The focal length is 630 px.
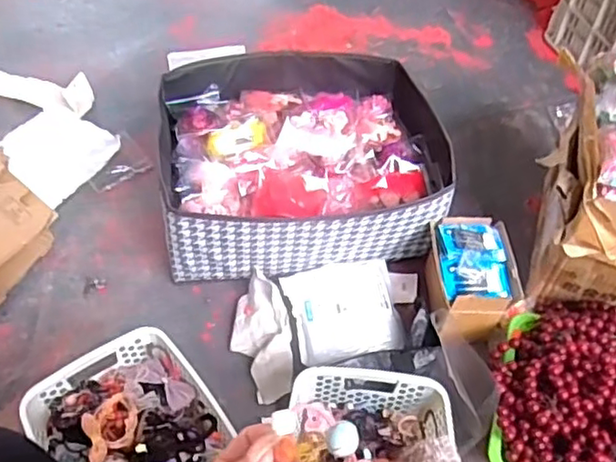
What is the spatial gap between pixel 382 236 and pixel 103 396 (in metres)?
0.432

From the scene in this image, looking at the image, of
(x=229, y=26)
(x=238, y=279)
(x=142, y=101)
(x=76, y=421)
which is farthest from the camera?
(x=229, y=26)

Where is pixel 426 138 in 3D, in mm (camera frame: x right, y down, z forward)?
(190, -148, 1011)

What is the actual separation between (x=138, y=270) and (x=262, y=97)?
1.148 ft

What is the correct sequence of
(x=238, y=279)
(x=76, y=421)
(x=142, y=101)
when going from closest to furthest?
(x=76, y=421) < (x=238, y=279) < (x=142, y=101)

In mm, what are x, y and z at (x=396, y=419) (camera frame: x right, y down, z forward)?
(115, 246, 821)

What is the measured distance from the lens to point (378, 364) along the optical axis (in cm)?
83.2

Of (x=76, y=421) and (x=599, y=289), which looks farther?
(x=599, y=289)

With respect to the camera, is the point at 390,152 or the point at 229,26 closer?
the point at 390,152

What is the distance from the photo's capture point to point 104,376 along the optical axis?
80.8 centimetres

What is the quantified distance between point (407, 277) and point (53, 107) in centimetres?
74.7

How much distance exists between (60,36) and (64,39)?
1.2 cm

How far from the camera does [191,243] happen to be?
2.847ft

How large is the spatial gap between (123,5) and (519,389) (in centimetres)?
123.8

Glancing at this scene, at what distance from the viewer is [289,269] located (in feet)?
3.145

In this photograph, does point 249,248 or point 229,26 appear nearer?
point 249,248

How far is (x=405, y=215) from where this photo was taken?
0.876m

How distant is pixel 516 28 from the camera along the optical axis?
1479 millimetres

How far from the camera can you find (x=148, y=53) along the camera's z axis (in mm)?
1345

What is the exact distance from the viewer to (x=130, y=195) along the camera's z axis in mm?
1083

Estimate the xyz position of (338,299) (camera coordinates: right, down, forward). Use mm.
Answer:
(45, 101, 922)

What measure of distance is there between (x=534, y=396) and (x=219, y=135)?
22.49 inches

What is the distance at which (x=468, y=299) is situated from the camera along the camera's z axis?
848 mm
